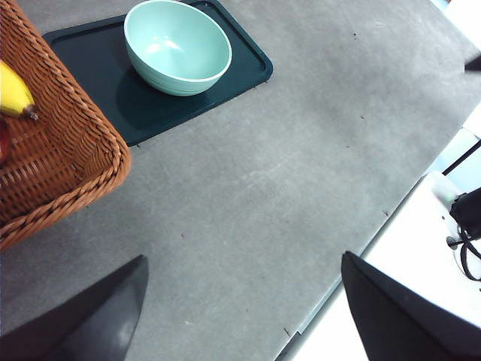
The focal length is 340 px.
Laterally, the banana seen at (17, 103) lies away from the gripper tips by 20 cm left.
The lateral correction needed for the bowl seen at (179, 49) is to the left.
The arm's lateral step to align the jaws with the wicker basket seen at (69, 158) is 17 cm left.
Relative to where the jaws point in the wrist view, the bowl seen at (179, 49) is 8 cm up.
In the pointing direction, the distance still to close between the jaws and the bowl seen at (179, 49) is 37 cm.
To bring the jaws onto the banana seen at (17, 103) vertically in the wrist view, the gripper should travel 3 cm up.
